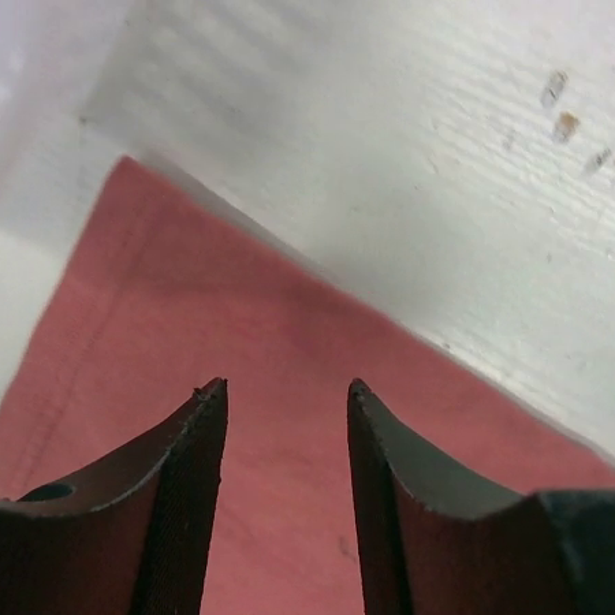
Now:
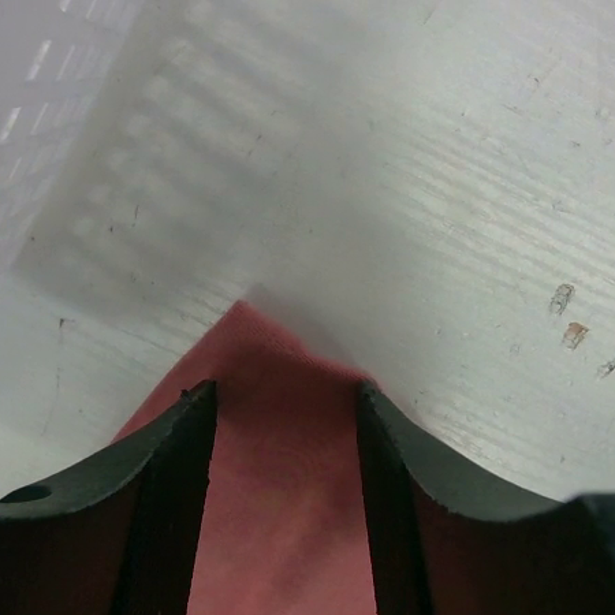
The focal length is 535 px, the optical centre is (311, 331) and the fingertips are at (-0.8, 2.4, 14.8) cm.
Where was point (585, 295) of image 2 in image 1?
[578, 84]
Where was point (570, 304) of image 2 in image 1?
[563, 93]
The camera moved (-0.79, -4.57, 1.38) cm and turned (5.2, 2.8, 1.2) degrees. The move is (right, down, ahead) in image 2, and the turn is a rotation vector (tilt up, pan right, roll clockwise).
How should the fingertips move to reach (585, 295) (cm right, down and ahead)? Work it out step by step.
Match in image 1: (578, 84)
Lens distortion: small
Corrected for the turn = (578, 84) rotated by (-5.2, -2.8, -1.2) degrees = (533, 140)
Parallax in y = 140 - 295 = -155 px
Pixels from centre = 140 - 331 = -191 px
Depth = (focal length * move down - pixels from centre * move ahead) / parallax = (535 * (-4.57) - (-191) * 1.38) / (-155) = (-2444.95 - (-263.58)) / (-155) = -2181.37 / (-155) = 14.1 cm
Right of the camera = (x - centre x) * depth / focal length = (585 - 311) * 14.1 / 535 = 7.2 cm
Down from the camera = (y - centre y) * depth / focal length = (295 - 331) * 14.1 / 535 = -0.9 cm
From the fingertips = (right, down, depth) - fingertips = (7.2, -0.9, 14.1) - (-0.8, 2.4, 14.8) = (8.0, -3.3, -0.7) cm
Between the fingers? no
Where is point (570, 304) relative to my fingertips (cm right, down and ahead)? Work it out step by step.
Match in image 1: (563, 93)
Lens distortion: small
Corrected for the turn = (563, 93) rotated by (-5.2, -2.8, -1.2) degrees = (519, 149)
Parallax in y = 149 - 304 = -155 px
Pixels from centre = 149 - 331 = -182 px
Depth = (focal length * move down - pixels from centre * move ahead) / parallax = (535 * (-4.57) - (-182) * 1.38) / (-155) = (-2444.95 - (-251.16)) / (-155) = -2193.79 / (-155) = 14.2 cm
Right of the camera = (x - centre x) * depth / focal length = (570 - 311) * 14.2 / 535 = 6.9 cm
Down from the camera = (y - centre y) * depth / focal length = (304 - 331) * 14.2 / 535 = -0.7 cm
From the fingertips = (right, down, depth) - fingertips = (6.9, -0.7, 14.2) - (-0.8, 2.4, 14.8) = (7.7, -3.1, -0.6) cm
Between the fingers? no
